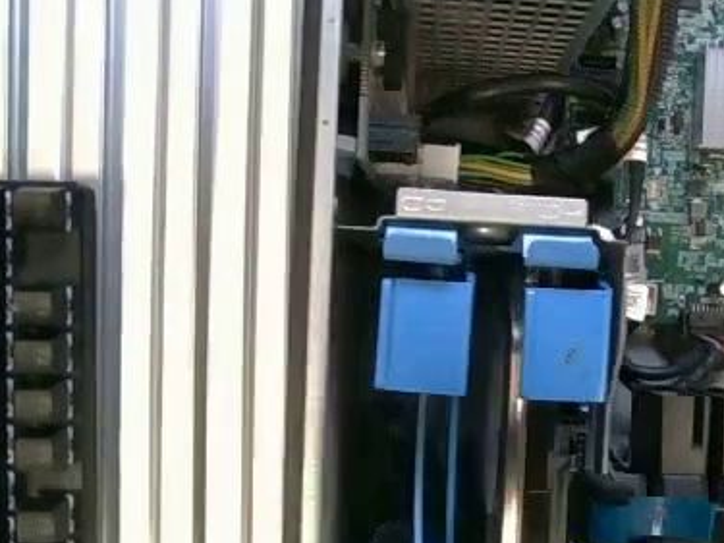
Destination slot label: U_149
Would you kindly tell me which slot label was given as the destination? U_149
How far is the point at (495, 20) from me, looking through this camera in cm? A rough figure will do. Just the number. 21
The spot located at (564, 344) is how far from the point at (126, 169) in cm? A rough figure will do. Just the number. 24
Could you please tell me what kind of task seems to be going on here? Computer hardware assembly or servicing
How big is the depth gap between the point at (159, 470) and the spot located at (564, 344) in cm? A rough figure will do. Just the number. 17
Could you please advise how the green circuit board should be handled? Gently, with anti-static precautions
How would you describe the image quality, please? The image is rather soft and low in detail, with the pale ridged metal on the left looking overexposed.
